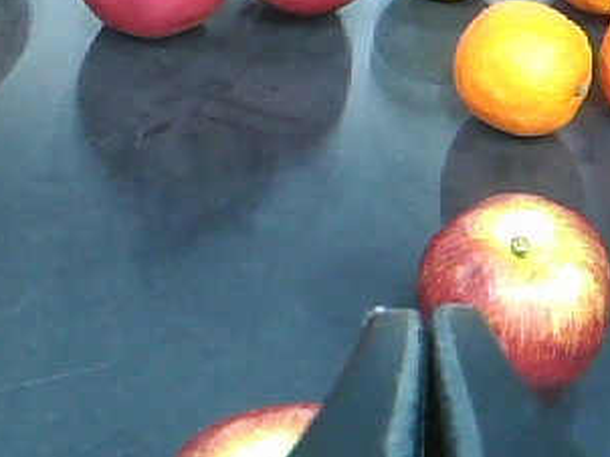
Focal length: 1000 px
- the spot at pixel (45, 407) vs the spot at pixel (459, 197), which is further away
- the spot at pixel (459, 197)
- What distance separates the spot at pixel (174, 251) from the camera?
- 47.6 cm
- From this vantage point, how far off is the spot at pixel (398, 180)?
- 52.4 cm
